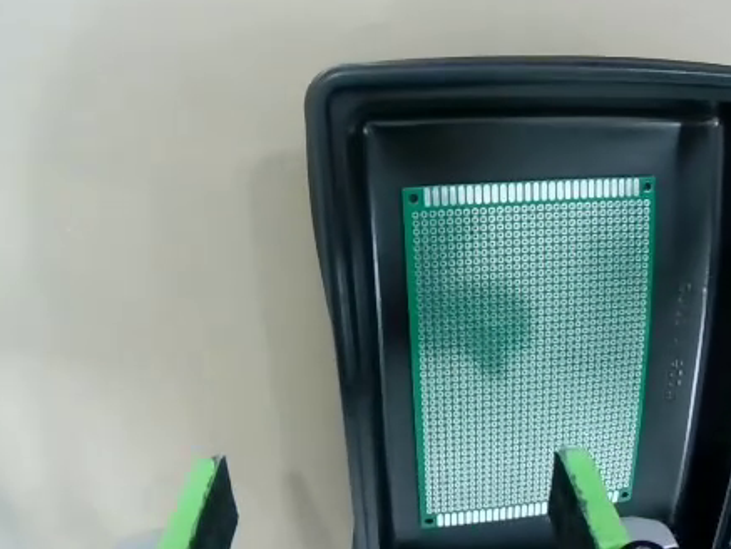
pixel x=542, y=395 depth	191 millimetres
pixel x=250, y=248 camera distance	179 millimetres
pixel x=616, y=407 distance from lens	193 millimetres
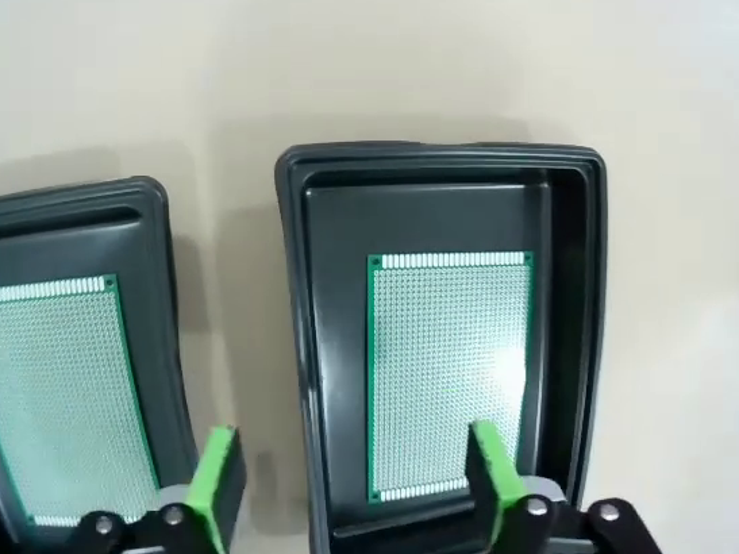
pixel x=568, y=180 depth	199 millimetres
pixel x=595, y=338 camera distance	200 millimetres
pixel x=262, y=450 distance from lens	205 millimetres
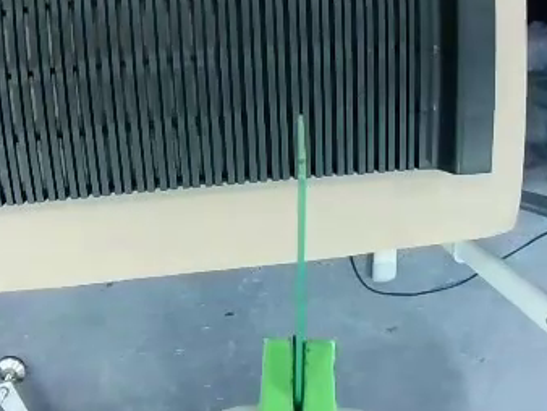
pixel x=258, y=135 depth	399 millimetres
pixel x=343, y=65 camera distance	395 millimetres
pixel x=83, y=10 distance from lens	355 millimetres
